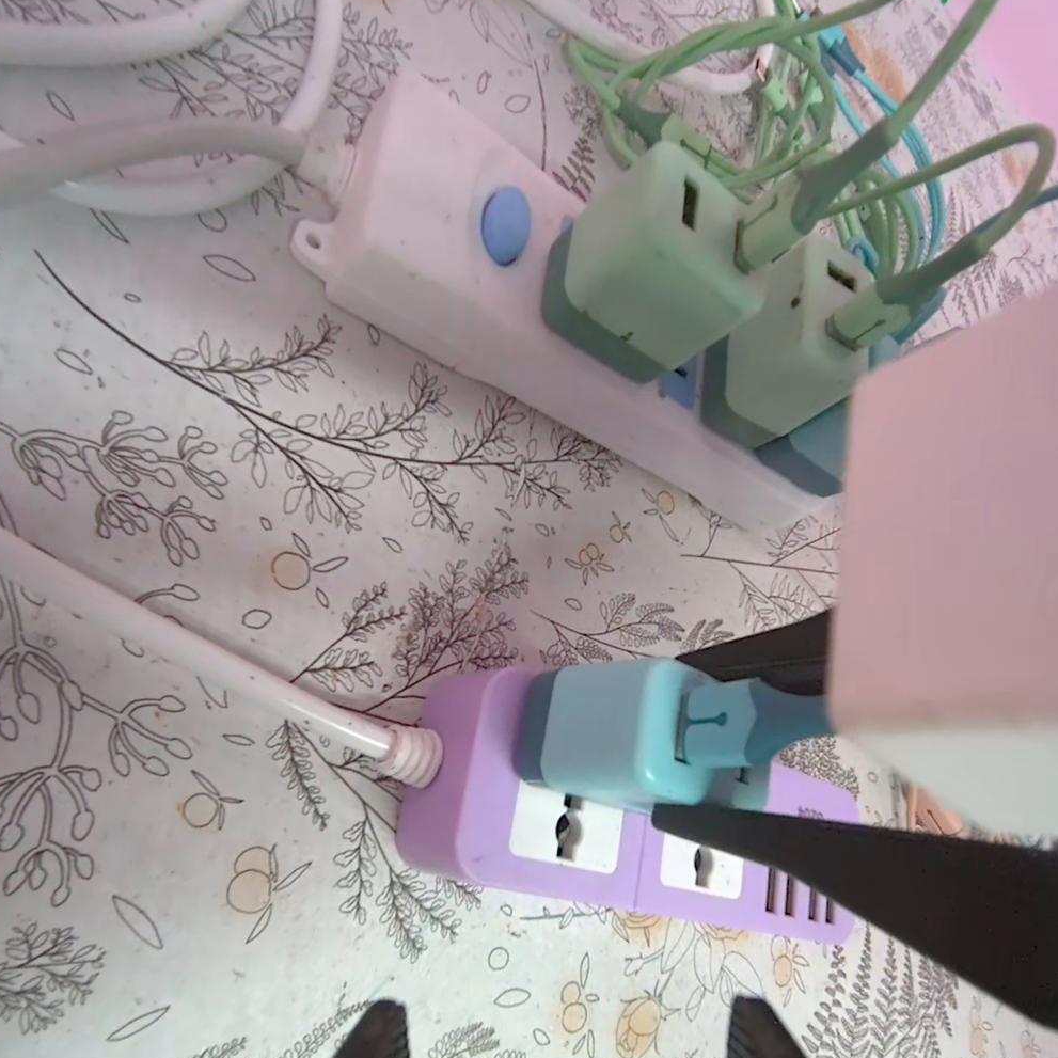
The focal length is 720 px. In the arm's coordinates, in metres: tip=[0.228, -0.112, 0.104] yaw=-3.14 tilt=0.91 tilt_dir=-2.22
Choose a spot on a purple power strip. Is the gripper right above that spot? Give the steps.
Purple power strip: pixel (456, 816)
Going straight down, the gripper lands at: (335, 922)
Error right in the image ~ 0.017 m
Error up in the image ~ 0.023 m
Image right, in the arm's axes = (cos(yaw), sin(yaw)) = (cos(-3.14), sin(-3.14)) = (-1.000, -0.002)
Image up, in the arm's axes = (-sin(yaw), cos(yaw)) = (0.002, -1.000)
Move = error right * image right + error up * image up = 0.017 * (-1.000, -0.002) + 0.023 * (0.002, -1.000) = (-0.017, -0.023) m
Goal = tip + move = (0.228, -0.112) + (-0.017, -0.023) = (0.211, -0.135) m
Distance to move = sqrt((-0.017)**2 + (-0.023)**2) = 0.029 m
Lined up (within 0.02 m)? 0.029 >= 0.02, so no
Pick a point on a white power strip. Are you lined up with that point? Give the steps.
White power strip: pixel (399, 259)
Going straight down, the gripper lands at: (335, 922)
Error right in the image ~ -0.006 m (measured in the arm's xy plane; from this camera angle, the point appears right of the landing spot)
Error up in the image ~ 0.142 m
Image right, in the arm's axes = (cos(yaw), sin(yaw)) = (cos(-3.14), sin(-3.14)) = (-1.000, -0.002)
Image up, in the arm's axes = (-sin(yaw), cos(yaw)) = (0.002, -1.000)
Move = error right * image right + error up * image up = -0.006 * (-1.000, -0.002) + 0.142 * (0.002, -1.000) = (0.006, -0.142) m
Goal = tip + move = (0.228, -0.112) + (0.006, -0.142) = (0.234, -0.254) m
Distance to move = sqrt(0.006**2 + (-0.142)**2) = 0.142 m
Lined up (within 0.02 m)? 0.142 >= 0.02, so no
